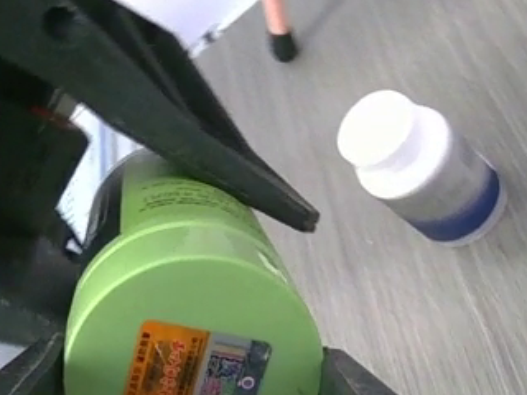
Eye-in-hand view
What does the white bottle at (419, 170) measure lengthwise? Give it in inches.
The estimated length of the white bottle at (419, 170) is 3.8in.

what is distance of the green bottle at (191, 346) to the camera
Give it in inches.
The green bottle at (191, 346) has a depth from the camera of 5.2in.

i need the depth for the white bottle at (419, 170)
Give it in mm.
The white bottle at (419, 170) appears at a camera distance of 337mm.

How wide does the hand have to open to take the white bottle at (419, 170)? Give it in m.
The breadth of the white bottle at (419, 170) is about 0.044m.

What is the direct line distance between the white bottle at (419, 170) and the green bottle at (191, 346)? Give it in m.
From the white bottle at (419, 170) to the green bottle at (191, 346) it is 0.238m.

